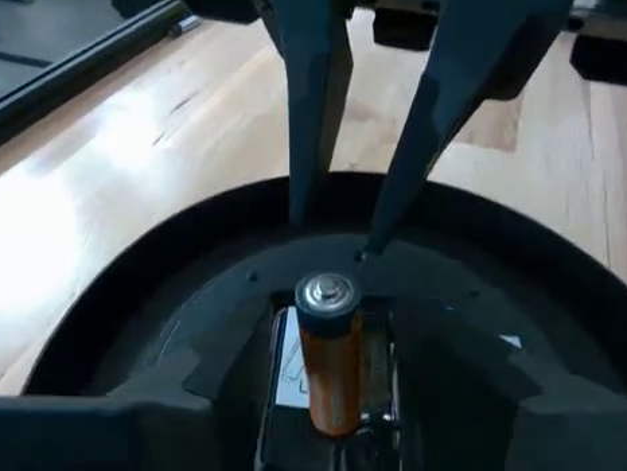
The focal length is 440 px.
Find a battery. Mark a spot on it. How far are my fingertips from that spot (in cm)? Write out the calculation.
Where the fingertips would meet: at (333, 309), depth ~ 11.0 cm
Battery: at (326, 290), depth ~ 9.4 cm
Forward = object depth - fingertip depth = 9.4 - 11.0 = -1.6 cm
Right of the fingertips ~ -0.3 cm
Down from the fingertips ~ -0.7 cm
Total distance = sqrt(forward**2 + right**2 + down**2) = sqrt((-1.6)**2 + (-0.3)**2 + (-0.7)**2) = 1.8 cm
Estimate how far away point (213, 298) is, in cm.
15.8
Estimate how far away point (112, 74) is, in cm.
36.6
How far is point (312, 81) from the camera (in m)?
0.129
